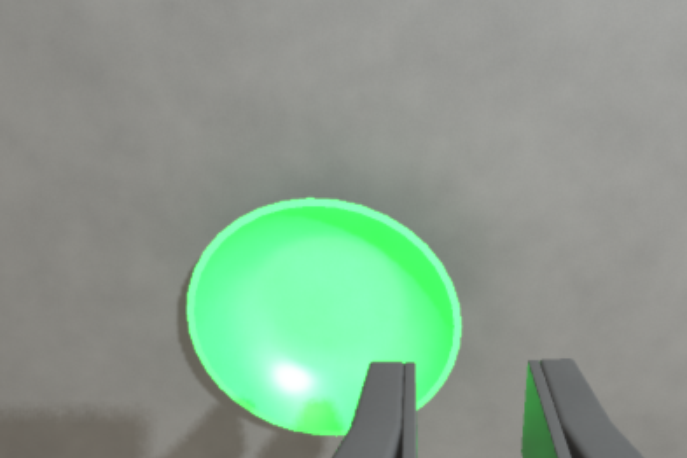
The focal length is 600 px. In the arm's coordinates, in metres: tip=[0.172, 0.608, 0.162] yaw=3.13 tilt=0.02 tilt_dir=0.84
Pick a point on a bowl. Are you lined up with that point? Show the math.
Bowl: at (319, 310)
Where the gripper would land: (447, 188)
Gap right in the picture ≈ -0.060 m
Gap up in the picture ≈ -0.058 m
Picture right, in the arm's axes = (cos(yaw), sin(yaw)) = (cos(3.13), sin(3.13)) = (-1.000, 0.012)
Picture up, in the arm's axes = (-sin(yaw), cos(yaw)) = (-0.012, -1.000)
Move = gap right × picture right + gap up × picture up = -0.060 × (-1.000, 0.012) + (-0.058) × (-0.012, -1.000) = (0.061, 0.057) m
Goal = tip + move = (0.172, 0.608) + (0.061, 0.057) = (0.233, 0.665) m
Length of the move = √(0.061² + 0.057²) = 0.083 m
Lined up (within 0.02 m)? 0.083 ≥ 0.02, so no
